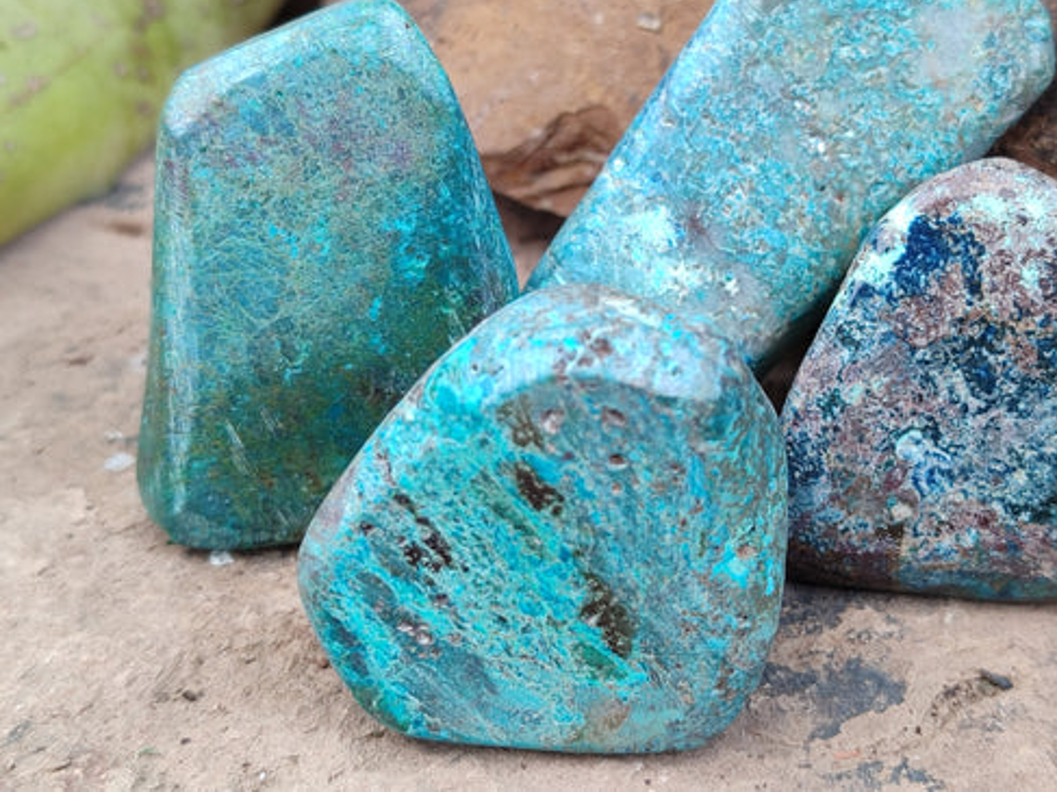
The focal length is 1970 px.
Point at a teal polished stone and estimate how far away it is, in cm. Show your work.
Pixel: (304, 267)
Endpoints: (218, 545), (387, 3)
Size in pixels = sqrt((387 - 218)**2 + (545 - 3)**2) = 568 px
Physical size ~ 5.5 cm
Depth = focal length * physical size / size in pixels = 1970 * 5.5 / 568 = 19.1 cm
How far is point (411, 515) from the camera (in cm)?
16.9
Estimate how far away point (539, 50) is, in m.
0.244
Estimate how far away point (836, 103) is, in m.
0.204
